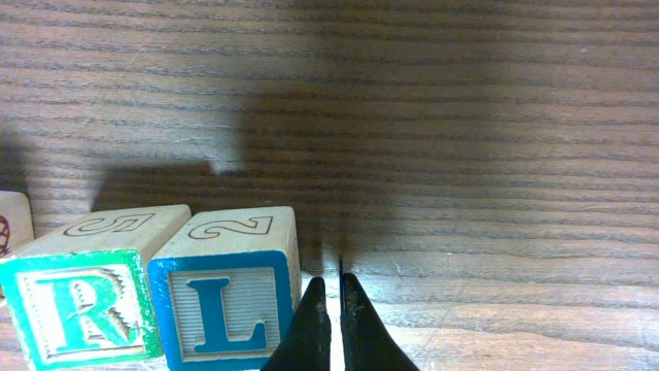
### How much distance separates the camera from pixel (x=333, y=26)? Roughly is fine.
~9 centimetres

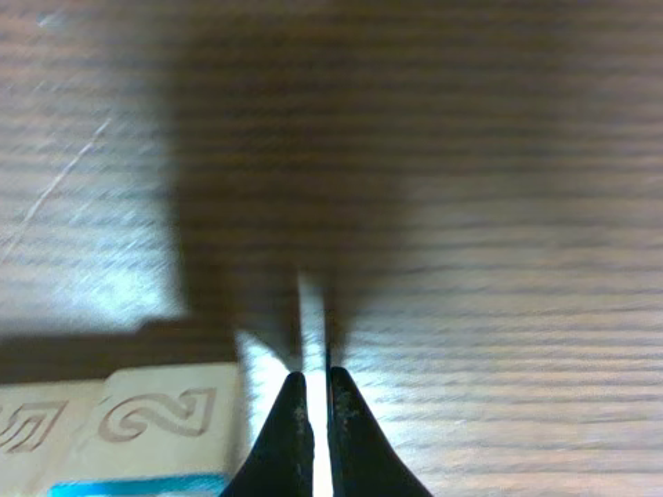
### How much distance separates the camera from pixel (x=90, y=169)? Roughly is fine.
~8 centimetres

